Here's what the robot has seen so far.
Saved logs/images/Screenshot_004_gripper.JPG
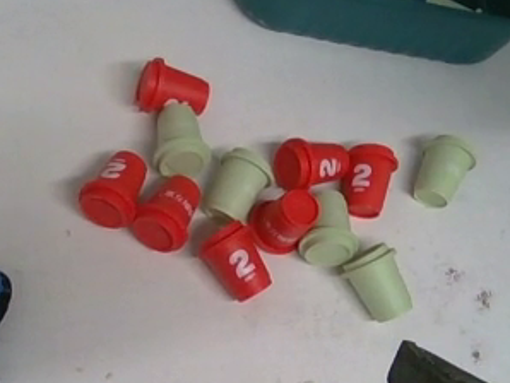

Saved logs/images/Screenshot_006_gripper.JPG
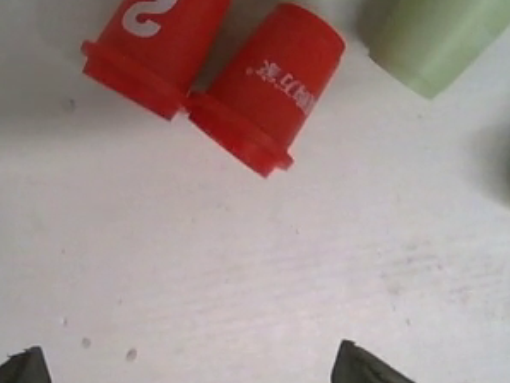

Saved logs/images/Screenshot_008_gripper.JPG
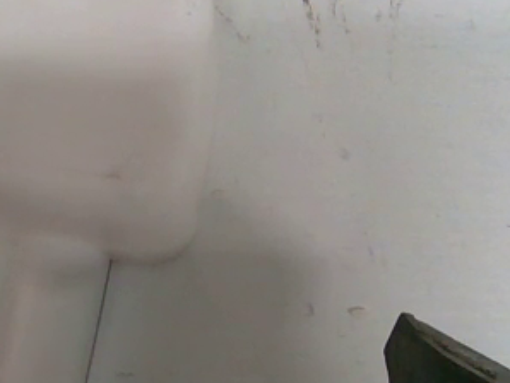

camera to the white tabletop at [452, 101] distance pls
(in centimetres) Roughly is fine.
20 centimetres.
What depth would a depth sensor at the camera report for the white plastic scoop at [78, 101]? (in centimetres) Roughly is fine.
15 centimetres.
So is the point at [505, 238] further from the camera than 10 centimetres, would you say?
Yes.
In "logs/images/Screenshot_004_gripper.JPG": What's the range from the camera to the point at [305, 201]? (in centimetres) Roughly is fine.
42 centimetres.
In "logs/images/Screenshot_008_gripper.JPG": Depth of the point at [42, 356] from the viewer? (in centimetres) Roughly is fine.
16 centimetres.
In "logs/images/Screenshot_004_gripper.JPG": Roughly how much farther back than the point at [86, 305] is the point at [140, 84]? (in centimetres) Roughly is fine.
6 centimetres.
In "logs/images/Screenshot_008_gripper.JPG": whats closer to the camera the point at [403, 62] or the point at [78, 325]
The point at [78, 325].
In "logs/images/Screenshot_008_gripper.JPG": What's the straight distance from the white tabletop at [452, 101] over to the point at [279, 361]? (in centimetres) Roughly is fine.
9 centimetres.
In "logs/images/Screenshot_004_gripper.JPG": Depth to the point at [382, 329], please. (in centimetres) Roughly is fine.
45 centimetres.
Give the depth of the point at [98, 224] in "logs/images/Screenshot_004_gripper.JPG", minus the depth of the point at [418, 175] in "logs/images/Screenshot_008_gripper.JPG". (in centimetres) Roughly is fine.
22 centimetres.
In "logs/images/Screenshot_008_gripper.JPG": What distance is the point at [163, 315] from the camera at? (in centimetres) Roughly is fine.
18 centimetres.
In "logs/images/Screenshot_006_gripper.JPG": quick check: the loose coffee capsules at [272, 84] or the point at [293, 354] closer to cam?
The loose coffee capsules at [272, 84].
